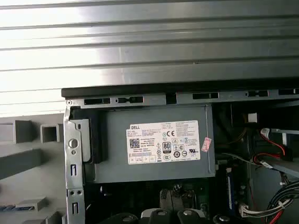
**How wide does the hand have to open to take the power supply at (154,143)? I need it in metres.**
I'd say 0.106 m.

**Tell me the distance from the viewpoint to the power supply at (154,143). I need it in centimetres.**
Maybe 22.3 cm.

